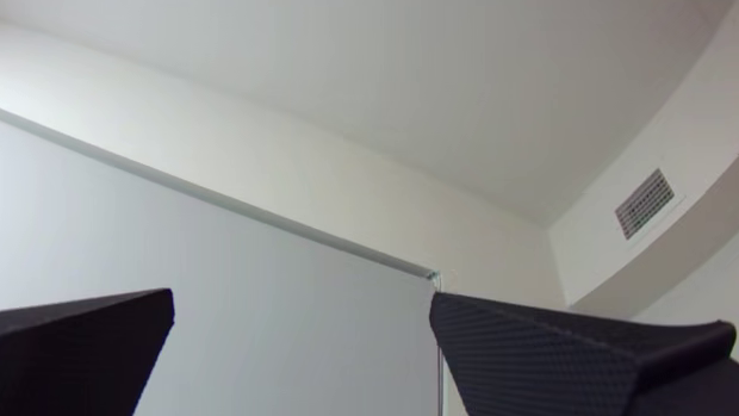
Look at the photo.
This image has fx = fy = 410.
Query: Say how much deeper the point at (504, 20) sits than the point at (166, 405). Report lengths in millimeters. No need to be exact. Use a full sentence.
Result: The distance from the camera to the point at (504, 20) exceeds that to the point at (166, 405) by 338 mm.
Query: distance camera the point at (542, 141)
Report lengths in millimeters. No need to be exact. Use a full sentence.
Result: The point at (542, 141) appears at a camera distance of 1153 mm.
Query: distance from camera to the point at (171, 14)? Report lengths in millimeters. No need to be exact. Use a full sentence.
Result: The z-distance from the camera to the point at (171, 14) is 896 mm.
